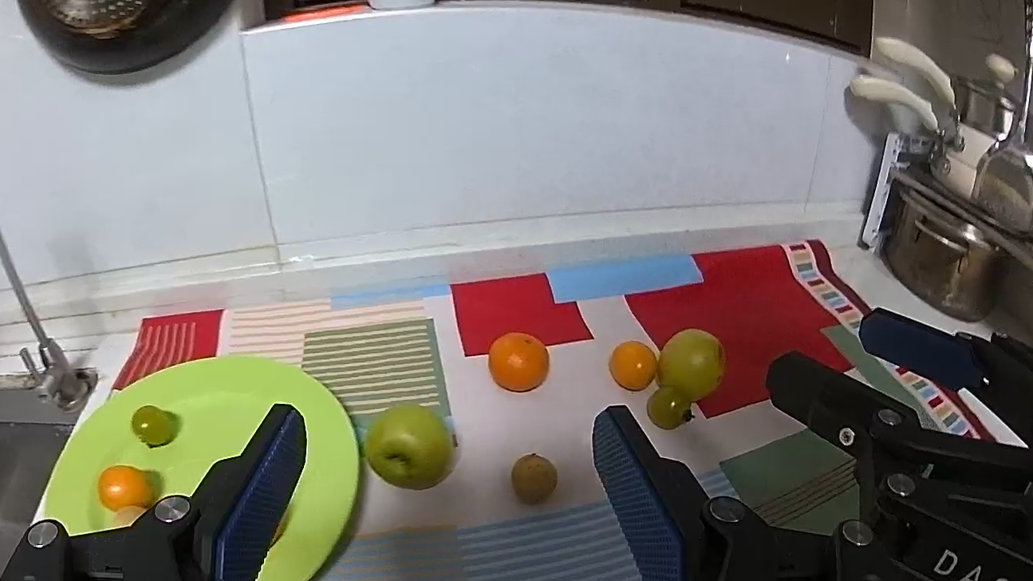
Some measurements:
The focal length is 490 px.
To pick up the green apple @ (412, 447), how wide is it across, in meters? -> 0.051
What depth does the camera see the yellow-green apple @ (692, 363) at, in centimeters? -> 29.3
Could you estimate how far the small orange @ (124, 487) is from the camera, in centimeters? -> 22.5
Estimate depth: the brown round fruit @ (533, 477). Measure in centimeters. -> 24.9
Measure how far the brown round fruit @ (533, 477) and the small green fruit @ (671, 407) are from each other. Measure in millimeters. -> 106
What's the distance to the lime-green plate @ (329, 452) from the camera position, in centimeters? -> 27.2
